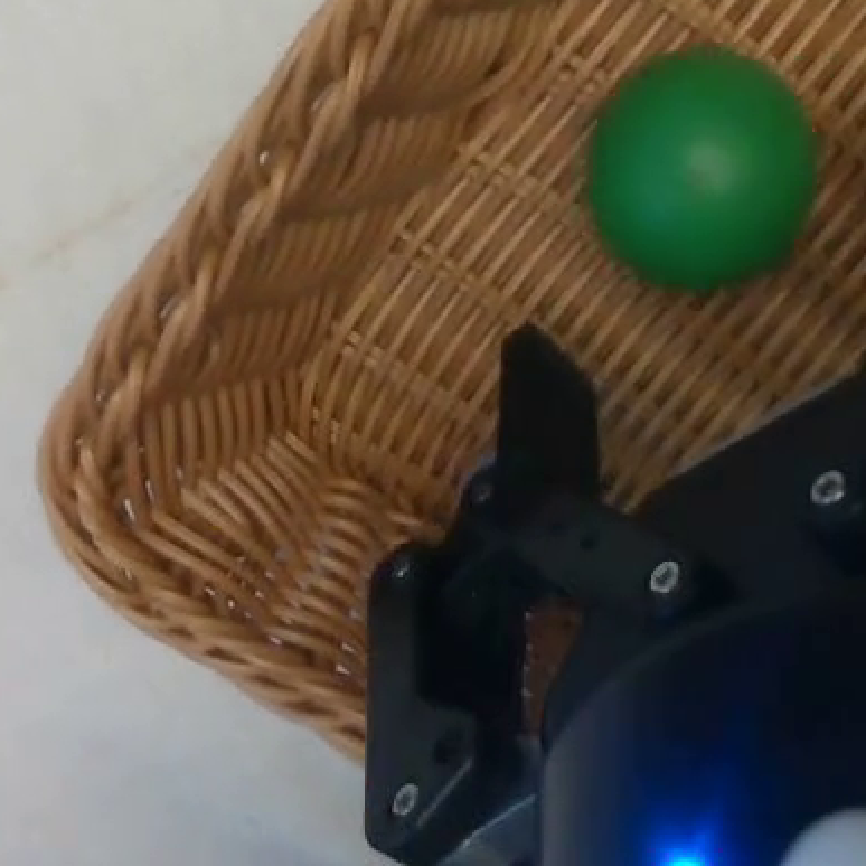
- the ball aperture needed (centimetres): 5
- the ball at (701, 164)–the weave at (289, 269) distance (centimetres): 8
- the weave camera distance (centimetres): 27
